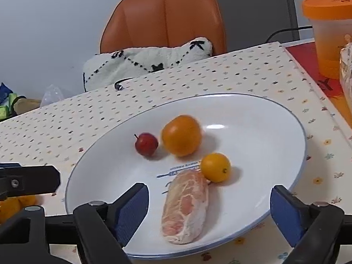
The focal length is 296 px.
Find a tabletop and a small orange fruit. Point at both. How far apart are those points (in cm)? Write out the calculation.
Tabletop: pixel (239, 63), depth ≈ 50.4 cm
Small orange fruit: pixel (215, 167), depth ≈ 23.7 cm
Offset in the image plane ≈ 14.3 cm
Depth offset = 50.4 - 23.7 = 26.7 cm
Straight-line distance = √(offset in the image plane² + depth offset²) = √(14.3² + 26.7²) = 30.3 cm
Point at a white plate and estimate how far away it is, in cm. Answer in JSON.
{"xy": [259, 126], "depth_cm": 27.7}
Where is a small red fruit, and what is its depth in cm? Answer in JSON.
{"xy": [146, 144], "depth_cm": 29.1}
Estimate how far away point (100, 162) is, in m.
0.275
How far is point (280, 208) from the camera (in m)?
0.112
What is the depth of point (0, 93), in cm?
166.9
